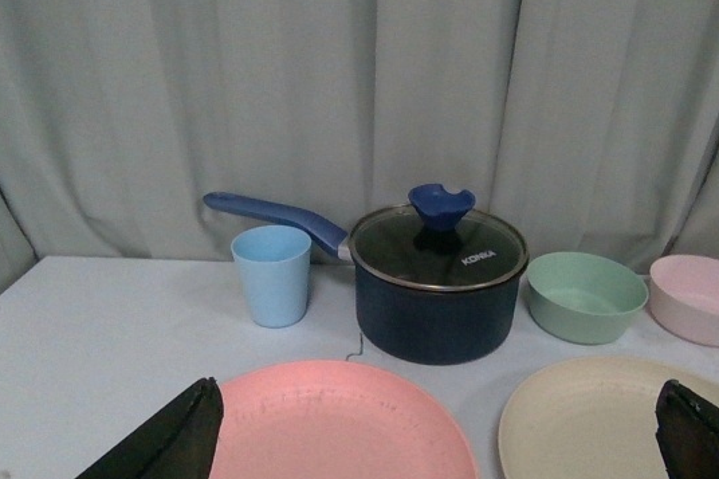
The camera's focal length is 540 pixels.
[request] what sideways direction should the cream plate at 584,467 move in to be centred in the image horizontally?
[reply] Left
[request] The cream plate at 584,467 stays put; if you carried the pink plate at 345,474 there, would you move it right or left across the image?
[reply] Right
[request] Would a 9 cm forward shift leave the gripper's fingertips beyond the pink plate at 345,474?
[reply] Nope
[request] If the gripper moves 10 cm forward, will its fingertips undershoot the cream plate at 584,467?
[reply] Yep
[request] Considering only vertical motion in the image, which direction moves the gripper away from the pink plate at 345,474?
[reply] Up
